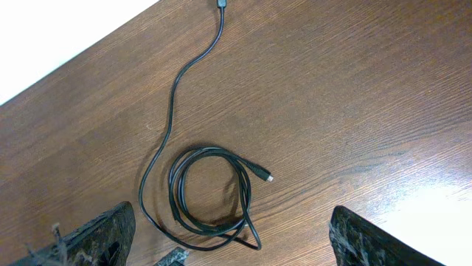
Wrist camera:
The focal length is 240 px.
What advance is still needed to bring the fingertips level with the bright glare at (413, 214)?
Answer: roughly 7.3 in
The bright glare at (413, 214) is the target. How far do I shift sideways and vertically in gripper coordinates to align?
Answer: right by 9.8 in, down by 6.8 in
